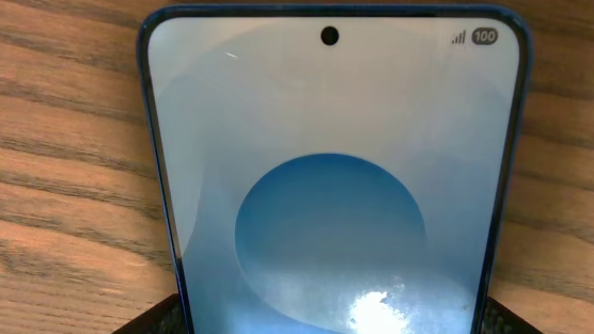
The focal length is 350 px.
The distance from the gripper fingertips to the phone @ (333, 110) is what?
~57 millimetres
